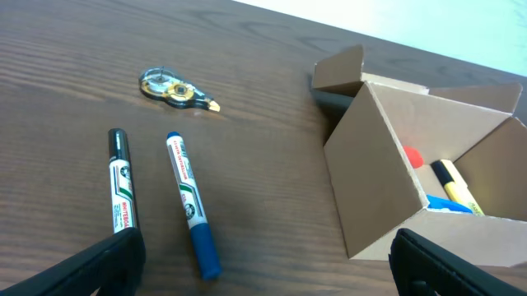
left or right from the jaws to the box at (454, 122):
Right.
jaw tips to the blue marker at (193, 206) forward along the gripper's axis:
102 mm.
camera depth of the box at (454, 122):
299 mm.
the blue marker at (193, 206) left/right from fingers:
Left 58 mm.
